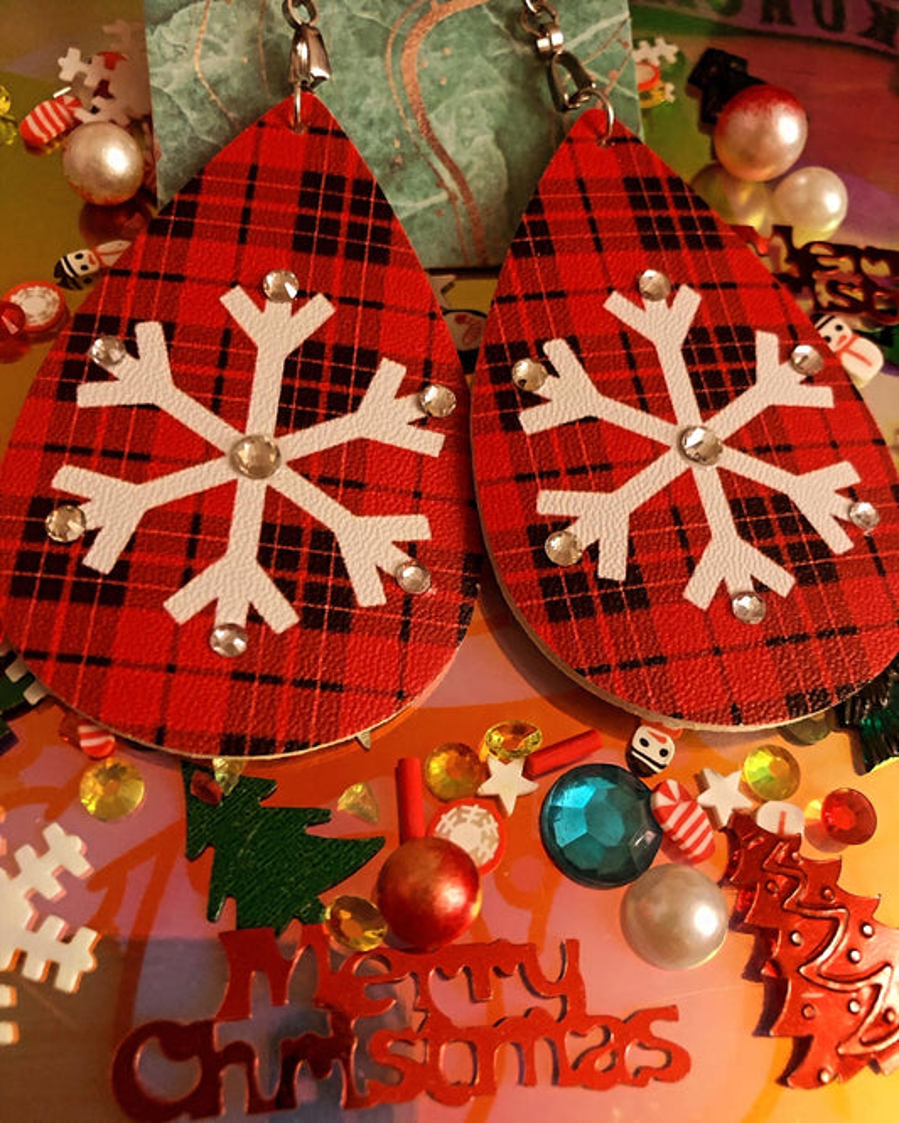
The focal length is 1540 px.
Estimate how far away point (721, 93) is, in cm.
18.9
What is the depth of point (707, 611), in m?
0.147
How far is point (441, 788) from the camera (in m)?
0.146
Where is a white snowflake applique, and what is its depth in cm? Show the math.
Position in the image: (252, 466)
Edge pixels: (59, 469), (434, 456)
Size in the image = sqrt((434 - 59)^2 + (469 - 456)^2) = 375 px
Physical size ≈ 3.5 cm
Distance from the camera = focal length * physical size / size in the image = 1540 * 3.5 / 375 = 14.4 cm
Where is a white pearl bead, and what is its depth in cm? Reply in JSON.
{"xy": [673, 918], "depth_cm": 14.0}
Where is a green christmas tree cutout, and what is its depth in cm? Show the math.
Position in the image: (269, 854)
Edge pixels: (188, 815), (336, 884)
Size in the image = sqrt((336 - 188)^2 + (884 - 815)^2) = 163 px
Physical size ≈ 1.5 cm
Distance from the camera = focal length * physical size / size in the image = 1540 * 1.5 / 163 = 14.2 cm
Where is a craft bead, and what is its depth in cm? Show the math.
Position in the image: (599, 825)
Edge pixels: (576, 768), (624, 884)
Size in the image = sqrt((624 - 576)^2 + (884 - 768)^2) = 126 px
Physical size ≈ 1.2 cm
Distance from the camera = focal length * physical size / size in the image = 1540 * 1.2 / 126 = 14.7 cm
